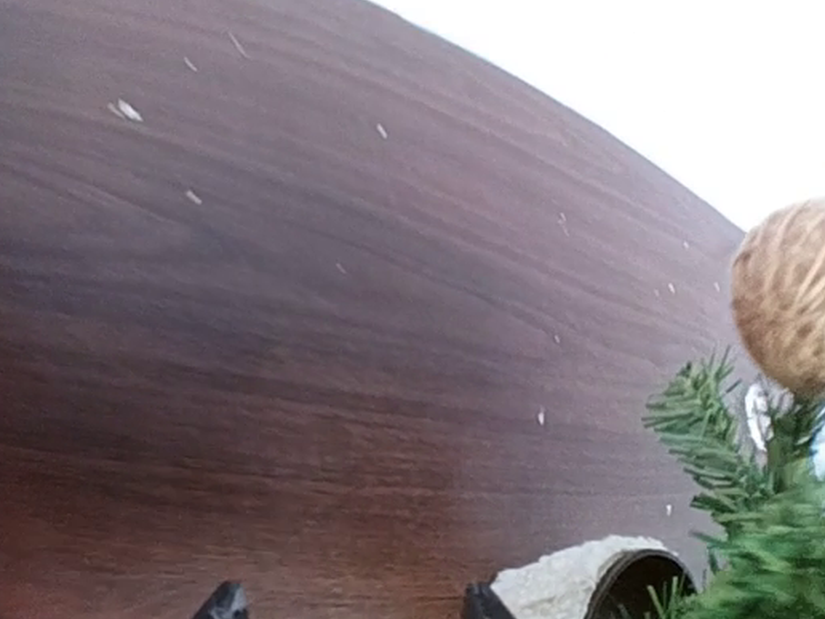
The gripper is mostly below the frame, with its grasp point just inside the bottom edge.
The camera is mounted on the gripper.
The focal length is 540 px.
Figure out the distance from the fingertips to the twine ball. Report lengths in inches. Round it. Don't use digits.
five inches

